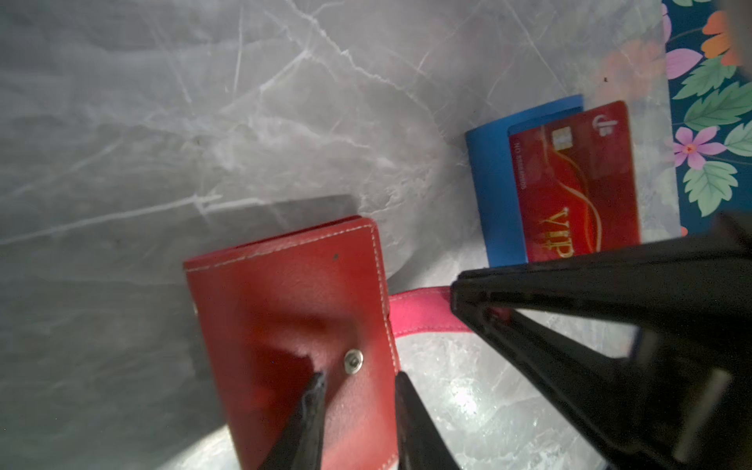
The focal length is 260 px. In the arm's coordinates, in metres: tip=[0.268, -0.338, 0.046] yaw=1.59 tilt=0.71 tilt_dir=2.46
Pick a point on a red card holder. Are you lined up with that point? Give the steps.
Red card holder: pixel (291, 299)
Going straight down, the gripper lands at: (353, 371)
Error right in the image ≈ -0.025 m
Error up in the image ≈ 0.028 m
Image right, in the arm's axes = (cos(yaw), sin(yaw)) = (cos(1.59), sin(1.59)) = (-0.019, 1.000)
Image up, in the arm's axes = (-sin(yaw), cos(yaw)) = (-1.000, -0.019)
Move = error right * image right + error up * image up = -0.025 * (-0.019, 1.000) + 0.028 * (-1.000, -0.019) = (-0.028, -0.026) m
Goal = tip + move = (0.268, -0.338) + (-0.028, -0.026) = (0.240, -0.364) m
Length of the move = sqrt((-0.028)^2 + (-0.026)^2) = 0.038 m
Lined up (within 0.02 m)? 0.038 >= 0.02, so no
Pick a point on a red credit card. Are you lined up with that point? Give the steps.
Red credit card: pixel (573, 155)
Going straight down, the gripper lands at: (353, 371)
Error right in the image ≈ 0.122 m
Error up in the image ≈ 0.093 m
Image right, in the arm's axes = (cos(yaw), sin(yaw)) = (cos(1.59), sin(1.59)) = (-0.019, 1.000)
Image up, in the arm's axes = (-sin(yaw), cos(yaw)) = (-1.000, -0.019)
Move = error right * image right + error up * image up = 0.122 * (-0.019, 1.000) + 0.093 * (-1.000, -0.019) = (-0.095, 0.120) m
Goal = tip + move = (0.268, -0.338) + (-0.095, 0.120) = (0.173, -0.218) m
Length of the move = sqrt((-0.095)^2 + 0.120^2) = 0.153 m
Lined up (within 0.02 m)? 0.153 >= 0.02, so no
